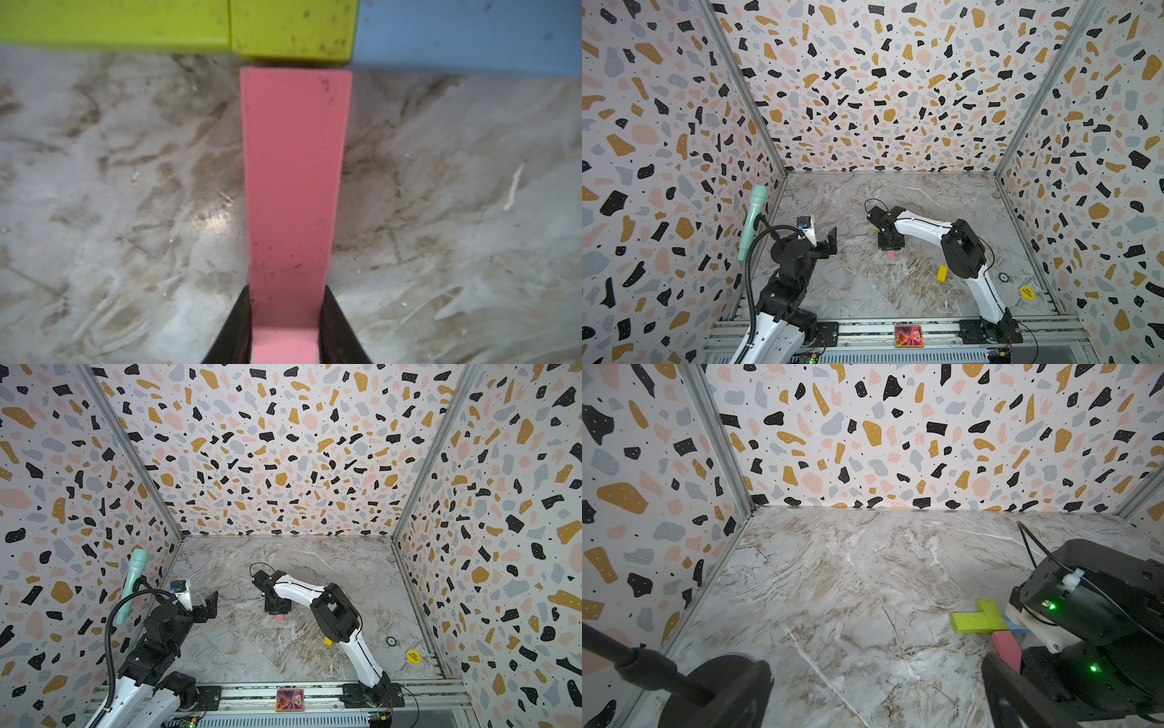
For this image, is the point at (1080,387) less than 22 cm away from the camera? no
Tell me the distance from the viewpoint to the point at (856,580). 41.0 cm
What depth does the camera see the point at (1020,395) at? 44.9 cm
